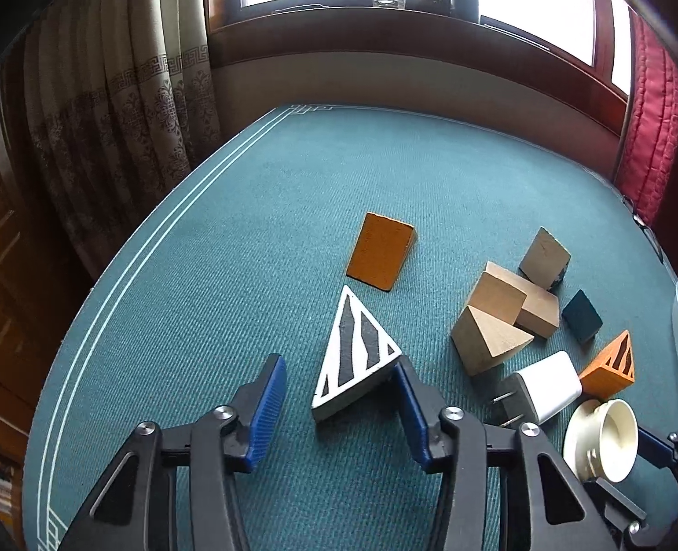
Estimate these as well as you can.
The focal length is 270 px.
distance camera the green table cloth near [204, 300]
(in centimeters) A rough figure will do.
15 cm
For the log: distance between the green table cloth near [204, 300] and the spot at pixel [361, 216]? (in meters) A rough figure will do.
0.13 m
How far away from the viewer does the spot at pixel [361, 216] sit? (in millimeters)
206 mm
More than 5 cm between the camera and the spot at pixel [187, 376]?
yes
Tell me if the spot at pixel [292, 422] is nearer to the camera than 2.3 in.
no
